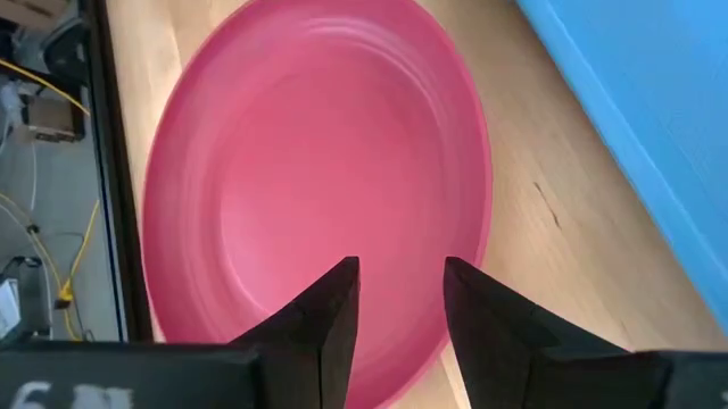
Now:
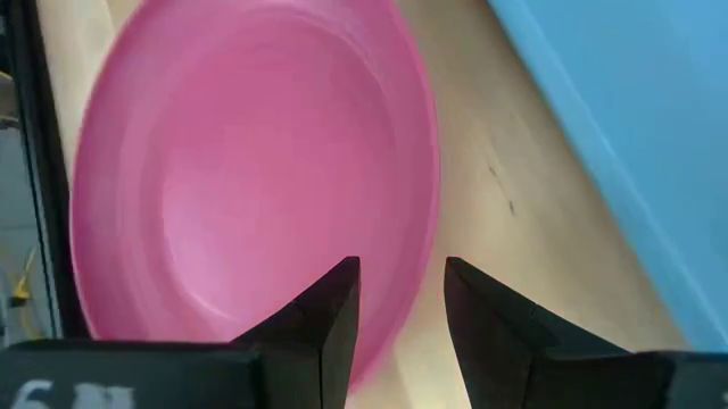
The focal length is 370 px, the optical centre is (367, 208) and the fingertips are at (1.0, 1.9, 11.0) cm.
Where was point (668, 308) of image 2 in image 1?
[716, 319]
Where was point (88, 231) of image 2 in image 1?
[154, 234]
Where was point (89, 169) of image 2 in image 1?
[159, 176]
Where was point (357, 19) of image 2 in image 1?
[411, 49]
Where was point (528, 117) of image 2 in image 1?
[571, 136]
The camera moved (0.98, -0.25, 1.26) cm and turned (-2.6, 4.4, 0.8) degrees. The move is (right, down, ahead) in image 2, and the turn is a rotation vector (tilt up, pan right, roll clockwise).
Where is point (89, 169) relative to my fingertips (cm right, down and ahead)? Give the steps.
In image 1: (159, 176)
Lens distortion: small
Corrected for the turn = (159, 176) rotated by (2.6, -4.4, -0.8) degrees = (118, 160)
Disparity in x = 118 − 89 = 29 px
Pixels from centre = 118 − 367 = -249 px
Depth = (focal length × move right − pixels from centre × move ahead) / disparity = (370 × 0.98 − (-249) × 1.26) / 29 = (362.6 − (-313.74)) / 29 = 676.34 / 29 = 23.3 cm
Right of the camera ≈ -17.8 cm
Down from the camera ≈ -2.5 cm
Offset = (right, down, depth) − fingertips = (-17.8, -2.5, 23.3) − (1.0, 1.9, 11.0) = (-18.8, -4.4, 12.3) cm
Between the fingers? no
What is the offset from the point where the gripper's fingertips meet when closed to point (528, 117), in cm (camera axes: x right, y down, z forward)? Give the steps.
In image 1: (571, 136)
Lens distortion: small
Corrected for the turn = (571, 136) rotated by (2.6, -4.4, -0.8) degrees = (536, 119)
Disparity in x = 536 − 528 = 8 px, too small to triangulate
Estimated depth ≈ 15.1 cm
Right of the camera = (x − centre x) × depth / focal length = (528 − 367) × 15.1 / 370 = 6.6 cm
Down from the camera = (y − centre y) × depth / focal length = (117 − 208) × 15.1 / 370 = -3.7 cm
Offset = (right, down, depth) − fingertips = (6.6, -3.7, 15.1) − (1.0, 1.9, 11.0) = (5.6, -5.6, 4.1) cm
Between the fingers? no
